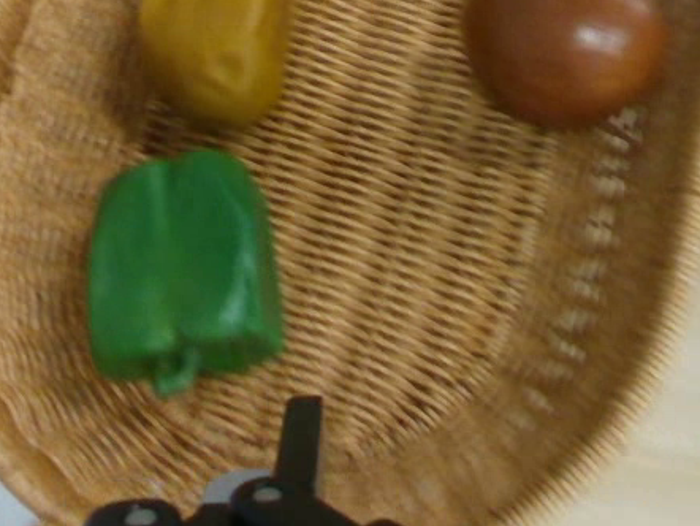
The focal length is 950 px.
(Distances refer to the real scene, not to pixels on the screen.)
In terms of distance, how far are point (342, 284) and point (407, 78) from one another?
9.3cm

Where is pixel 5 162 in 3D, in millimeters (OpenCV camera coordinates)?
(-129, -38, 364)

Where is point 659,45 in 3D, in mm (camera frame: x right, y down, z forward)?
(112, -79, 346)

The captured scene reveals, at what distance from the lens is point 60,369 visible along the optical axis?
36.4 centimetres

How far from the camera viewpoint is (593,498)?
36.9cm

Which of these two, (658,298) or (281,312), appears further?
(281,312)

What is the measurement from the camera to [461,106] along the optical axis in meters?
0.401

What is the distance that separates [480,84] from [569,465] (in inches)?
6.70

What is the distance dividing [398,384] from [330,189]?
0.279 feet

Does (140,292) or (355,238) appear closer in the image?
(140,292)

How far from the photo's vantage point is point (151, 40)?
0.363 metres

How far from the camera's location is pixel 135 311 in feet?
1.068

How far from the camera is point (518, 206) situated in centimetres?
38.9

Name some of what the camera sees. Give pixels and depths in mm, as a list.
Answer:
- green pepper [186,278]: 328 mm
- basket [8,238]: 365 mm

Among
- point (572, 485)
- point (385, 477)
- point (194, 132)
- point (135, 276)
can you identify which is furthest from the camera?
point (194, 132)

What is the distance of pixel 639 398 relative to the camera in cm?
30.3

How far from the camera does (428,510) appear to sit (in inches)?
13.49

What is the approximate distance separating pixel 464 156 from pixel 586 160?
0.049m
